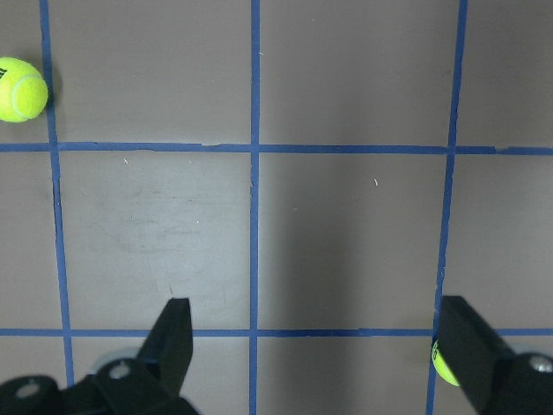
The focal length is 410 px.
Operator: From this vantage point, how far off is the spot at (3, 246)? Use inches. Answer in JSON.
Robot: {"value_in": 20.2}
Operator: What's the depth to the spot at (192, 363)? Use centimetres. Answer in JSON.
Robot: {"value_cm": 54.2}
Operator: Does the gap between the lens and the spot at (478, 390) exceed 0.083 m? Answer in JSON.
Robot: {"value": true}
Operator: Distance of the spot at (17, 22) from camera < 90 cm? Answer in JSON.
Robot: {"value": true}
